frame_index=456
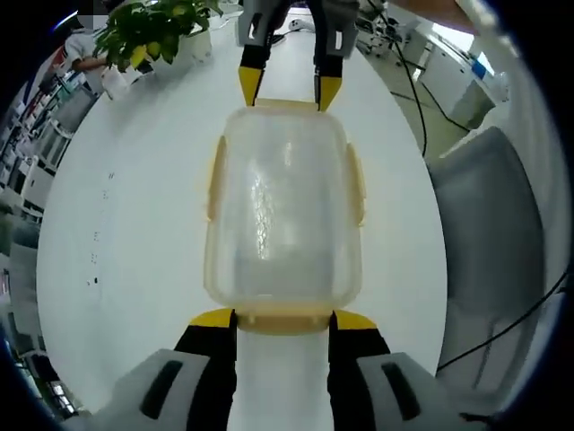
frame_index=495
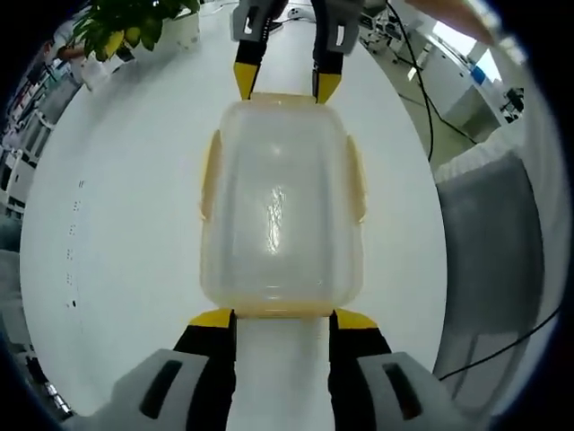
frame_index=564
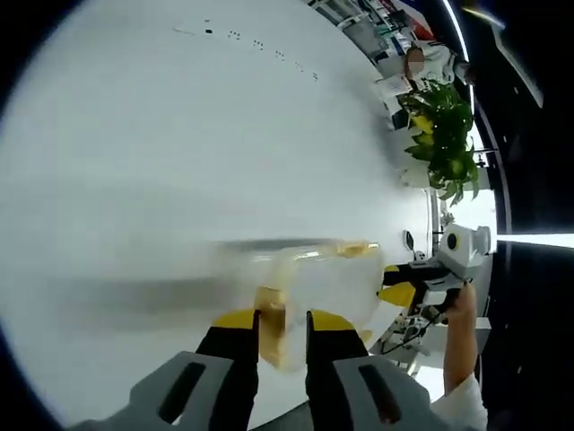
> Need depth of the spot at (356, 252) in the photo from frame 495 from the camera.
~0.193 metres
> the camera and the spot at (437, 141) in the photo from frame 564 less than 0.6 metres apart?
yes
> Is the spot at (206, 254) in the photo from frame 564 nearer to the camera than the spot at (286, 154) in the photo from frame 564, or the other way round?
the spot at (206, 254) in the photo from frame 564
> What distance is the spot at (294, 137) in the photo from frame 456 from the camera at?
~0.172 metres
